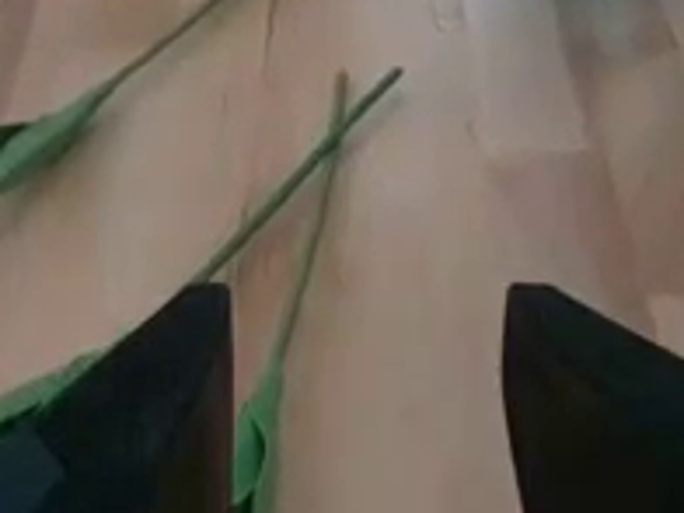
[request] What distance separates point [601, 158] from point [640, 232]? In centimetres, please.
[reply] Approximately 4.3 centimetres.
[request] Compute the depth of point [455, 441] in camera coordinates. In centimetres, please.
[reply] I'd estimate 34.6 centimetres.
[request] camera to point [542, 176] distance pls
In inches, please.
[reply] 17.2 inches.
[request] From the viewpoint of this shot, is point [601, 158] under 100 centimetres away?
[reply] Yes.
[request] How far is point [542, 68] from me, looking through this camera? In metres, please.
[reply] Looks like 0.493 metres.
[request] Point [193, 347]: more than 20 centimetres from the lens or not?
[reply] No.
